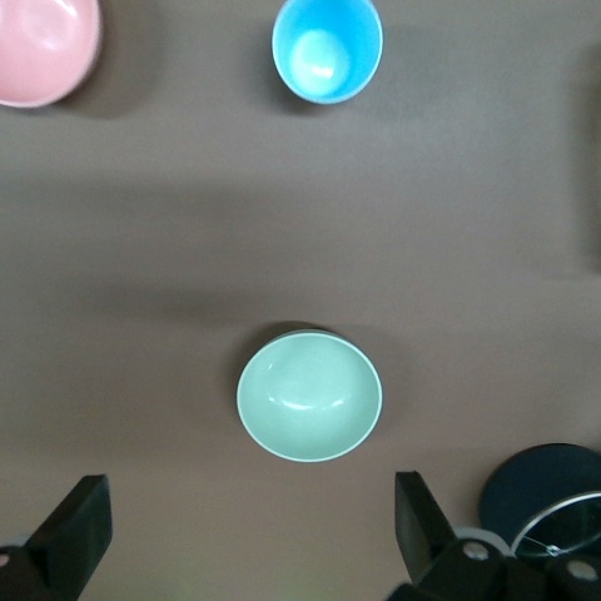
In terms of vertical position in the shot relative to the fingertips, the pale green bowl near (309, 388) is further up.
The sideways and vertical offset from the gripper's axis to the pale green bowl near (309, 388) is 3.8 centimetres right and 6.8 centimetres down.
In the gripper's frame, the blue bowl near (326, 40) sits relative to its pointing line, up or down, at 24.7 centimetres up.
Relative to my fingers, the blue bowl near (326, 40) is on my right.
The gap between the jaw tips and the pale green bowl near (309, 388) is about 34.0 centimetres.
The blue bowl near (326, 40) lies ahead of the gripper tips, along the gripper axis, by 26.4 centimetres.
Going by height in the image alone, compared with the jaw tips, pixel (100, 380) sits higher.
